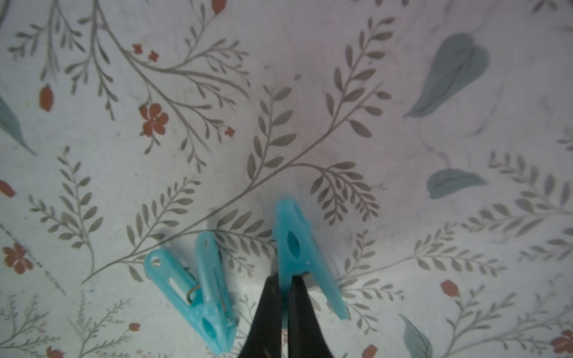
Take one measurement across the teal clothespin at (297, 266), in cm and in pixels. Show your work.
Real size ≈ 2.1 cm
Edges: (278, 274), (322, 256)
Size in pixels = sqrt((322 - 278)^2 + (274 - 256)^2) = 48 px
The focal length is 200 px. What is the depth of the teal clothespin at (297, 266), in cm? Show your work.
Depth = focal length * real size / size in pixels = 200 * 2.1 / 48 = 8.8 cm
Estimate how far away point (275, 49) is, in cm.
7.7
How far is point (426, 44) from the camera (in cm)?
7.4
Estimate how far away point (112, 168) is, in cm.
9.2
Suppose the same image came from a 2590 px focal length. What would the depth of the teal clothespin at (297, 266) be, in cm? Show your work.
Depth = focal length * real size / size in pixels = 2590 * 2.1 / 48 = 113.3 cm
